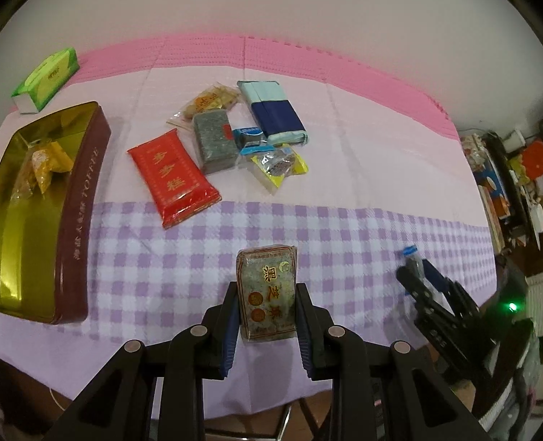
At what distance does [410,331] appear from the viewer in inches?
8.52

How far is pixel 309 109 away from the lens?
11.59 inches

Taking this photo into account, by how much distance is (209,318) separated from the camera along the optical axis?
0.281 ft

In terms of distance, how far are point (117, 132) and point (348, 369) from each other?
1.014 feet

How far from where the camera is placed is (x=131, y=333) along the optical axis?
151 mm

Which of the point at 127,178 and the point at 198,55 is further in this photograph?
the point at 198,55

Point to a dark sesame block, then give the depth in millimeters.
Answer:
[215, 142], 203 millimeters

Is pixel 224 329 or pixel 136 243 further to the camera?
pixel 136 243

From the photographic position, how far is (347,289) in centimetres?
21.6

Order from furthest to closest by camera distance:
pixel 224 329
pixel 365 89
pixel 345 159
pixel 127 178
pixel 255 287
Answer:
pixel 365 89
pixel 345 159
pixel 127 178
pixel 255 287
pixel 224 329

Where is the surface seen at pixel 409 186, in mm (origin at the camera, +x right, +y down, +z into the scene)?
(214, -55, 296)

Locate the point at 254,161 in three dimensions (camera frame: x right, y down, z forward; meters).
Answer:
(-0.017, -0.060, 0.219)

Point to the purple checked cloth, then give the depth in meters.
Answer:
[157, 261], 0.180 meters

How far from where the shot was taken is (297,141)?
0.845 ft

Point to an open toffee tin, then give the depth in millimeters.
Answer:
(82, 217), 155 millimeters

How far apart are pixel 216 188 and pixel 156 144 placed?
0.279 feet

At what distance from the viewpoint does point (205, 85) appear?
267 millimetres

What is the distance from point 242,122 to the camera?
25.6 cm

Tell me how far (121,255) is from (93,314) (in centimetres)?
6.8

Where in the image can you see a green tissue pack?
[47, 79]

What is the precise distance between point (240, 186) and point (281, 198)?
44mm

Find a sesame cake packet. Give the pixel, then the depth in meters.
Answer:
(268, 293), 0.107 meters

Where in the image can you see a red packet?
(173,178)
